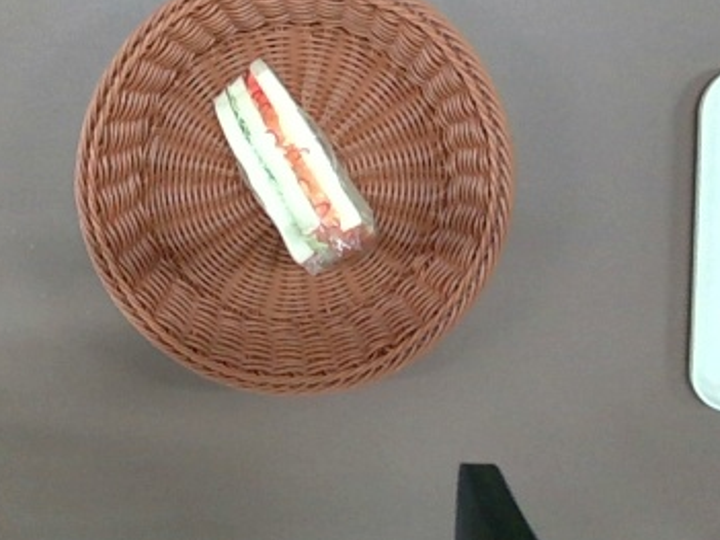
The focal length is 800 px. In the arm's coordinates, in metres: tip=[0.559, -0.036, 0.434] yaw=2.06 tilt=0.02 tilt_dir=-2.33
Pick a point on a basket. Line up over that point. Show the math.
Basket: at (185, 249)
Spot straight below the gripper: (271, 202)
Gap right in the image ≈ -0.063 m
Gap up in the image ≈ -0.032 m
Image right, in the arm's axes = (cos(yaw), sin(yaw)) = (cos(2.06), sin(2.06)) = (-0.470, 0.883)
Image up, in the arm's axes = (-sin(yaw), cos(yaw)) = (-0.883, -0.470)
Move = gap right · image right + gap up · image up = -0.063 · (-0.470, 0.883) + (-0.032) · (-0.883, -0.470) = (0.058, -0.041) m
Target = tip + move = (0.559, -0.036) + (0.058, -0.041) = (0.617, -0.077) m
Distance to move = √(0.058² + (-0.041)²) = 0.071 m
Already lined up (within 0.02 m)? 0.071 ≥ 0.02, so no
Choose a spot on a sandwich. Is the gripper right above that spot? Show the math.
Sandwich: at (321, 218)
Spot straight below the gripper: (271, 202)
Gap right in the image ≈ 0.031 m
Gap up in the image ≈ 0.007 m, ignoring height (the point only appears below the landing spot because of the viewpoint)
Image right, in the arm's axes = (cos(yaw), sin(yaw)) = (cos(2.06), sin(2.06)) = (-0.470, 0.883)
Image up, in the arm's axes = (-sin(yaw), cos(yaw)) = (-0.883, -0.470)
Move = gap right · image right + gap up · image up = 0.031 · (-0.470, 0.883) + 0.007 · (-0.883, -0.470) = (-0.021, 0.024) m
Target = tip + move = (0.559, -0.036) + (-0.021, 0.024) = (0.538, -0.012) m
Distance to move = √((-0.021)² + 0.024²) = 0.032 m
Lined up (within 0.02 m)? 0.032 ≥ 0.02, so no
